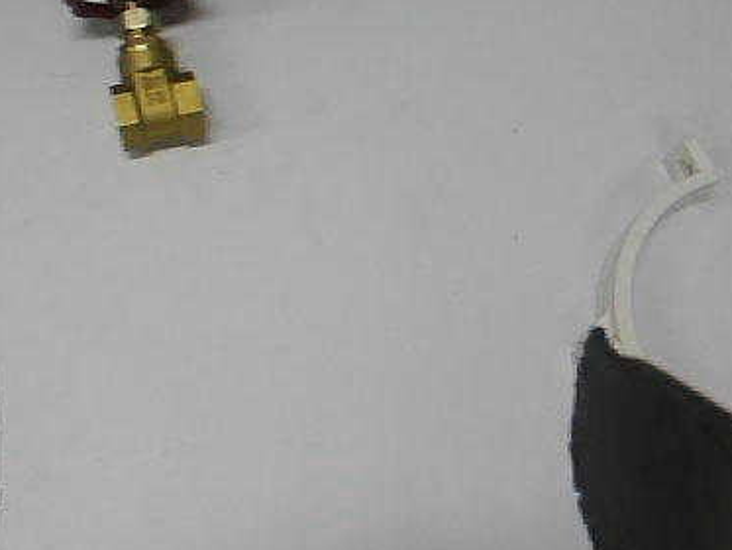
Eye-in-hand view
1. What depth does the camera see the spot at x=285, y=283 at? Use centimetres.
36.6 centimetres.
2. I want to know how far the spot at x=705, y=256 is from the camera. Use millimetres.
389 millimetres.
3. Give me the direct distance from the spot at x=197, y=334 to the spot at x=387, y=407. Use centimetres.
7.4 centimetres.
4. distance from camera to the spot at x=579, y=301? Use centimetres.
37.7 centimetres.
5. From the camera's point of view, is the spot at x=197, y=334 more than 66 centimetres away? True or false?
False.
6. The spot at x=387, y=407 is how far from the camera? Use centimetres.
35.5 centimetres.
